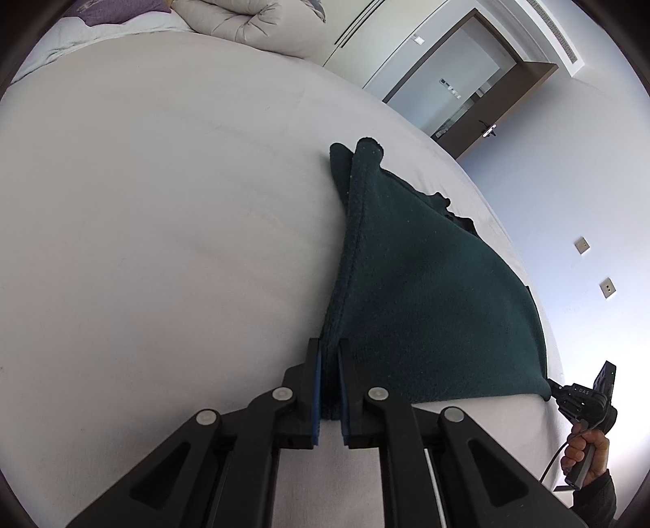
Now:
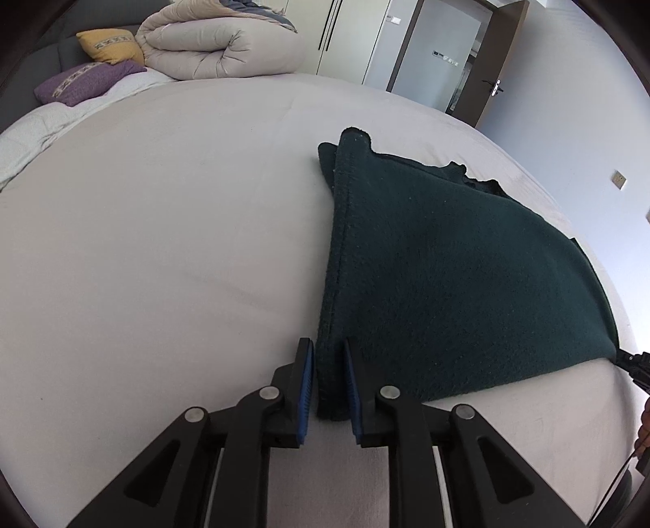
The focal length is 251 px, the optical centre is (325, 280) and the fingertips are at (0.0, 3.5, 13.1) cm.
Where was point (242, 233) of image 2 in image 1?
[256, 216]
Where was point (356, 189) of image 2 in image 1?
[369, 202]
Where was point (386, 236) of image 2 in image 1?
[386, 252]
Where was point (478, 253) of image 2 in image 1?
[452, 284]
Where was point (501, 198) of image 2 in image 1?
[476, 238]
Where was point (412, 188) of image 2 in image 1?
[409, 212]
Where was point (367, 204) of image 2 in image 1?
[374, 219]
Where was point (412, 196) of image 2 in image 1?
[410, 220]
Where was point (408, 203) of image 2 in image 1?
[406, 225]
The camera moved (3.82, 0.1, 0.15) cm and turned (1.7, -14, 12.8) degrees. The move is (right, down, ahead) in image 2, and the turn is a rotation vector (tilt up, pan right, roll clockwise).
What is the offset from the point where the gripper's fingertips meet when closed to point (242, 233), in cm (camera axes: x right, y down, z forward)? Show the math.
In image 1: (256, 216)
Lens distortion: small
Corrected for the turn = (256, 216) rotated by (-1.7, 14, -12.8) degrees = (308, 236)
Parallax in x = 308 - 242 = 66 px
Pixels from centre = 308 - 325 = -17 px
Depth = (focal length * move right - pixels from centre * move ahead) / parallax = (251 * 3.82 - (-17) * 0.15) / 66 = (958.82 - (-2.55)) / 66 = 961.37 / 66 = 14.6 cm
Right of the camera ≈ -5.1 cm
Down from the camera ≈ -2.9 cm
From the fingertips = (right, down, depth) - fingertips = (-5.1, -2.9, 14.6) - (0.0, 3.5, 13.1) = (-5.1, -6.4, 1.5) cm
Between the fingers? no
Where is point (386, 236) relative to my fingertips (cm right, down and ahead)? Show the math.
In image 1: (386, 252)
Lens distortion: small
Corrected for the turn = (386, 252) rotated by (-1.7, 14, -12.8) degrees = (448, 236)
Parallax in x = 448 - 386 = 62 px
Pixels from centre = 448 - 325 = 123 px
Depth = (focal length * move right - pixels from centre * move ahead) / parallax = (251 * 3.82 - 123 * 0.15) / 62 = (958.82 - 18.45) / 62 = 940.37 / 62 = 15.2 cm
Right of the camera ≈ 3.8 cm
Down from the camera ≈ -2.8 cm
From the fingertips = (right, down, depth) - fingertips = (3.8, -2.8, 15.2) - (0.0, 3.5, 13.1) = (3.8, -6.3, 2.1) cm
Between the fingers? no
